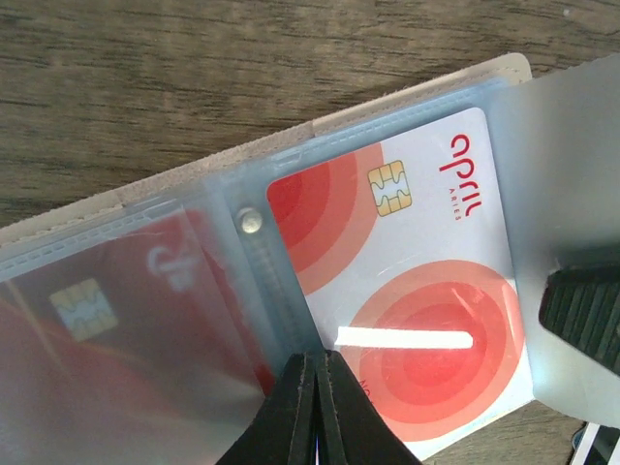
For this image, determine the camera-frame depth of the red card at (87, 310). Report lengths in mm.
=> 76mm.
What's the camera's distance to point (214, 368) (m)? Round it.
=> 0.09m.
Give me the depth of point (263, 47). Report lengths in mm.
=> 81mm.
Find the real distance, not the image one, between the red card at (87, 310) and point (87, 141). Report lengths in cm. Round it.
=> 3cm.
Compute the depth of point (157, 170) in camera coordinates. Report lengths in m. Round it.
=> 0.08m.
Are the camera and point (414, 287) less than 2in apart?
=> No.
